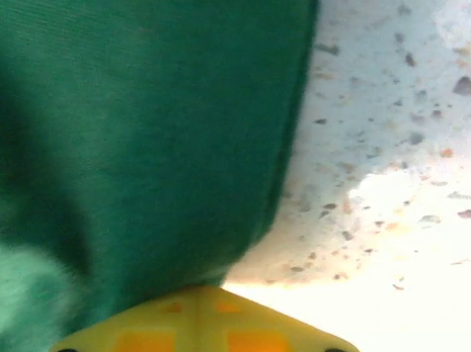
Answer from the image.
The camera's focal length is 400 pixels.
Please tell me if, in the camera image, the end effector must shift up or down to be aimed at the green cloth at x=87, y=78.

up

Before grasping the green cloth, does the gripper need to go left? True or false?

true

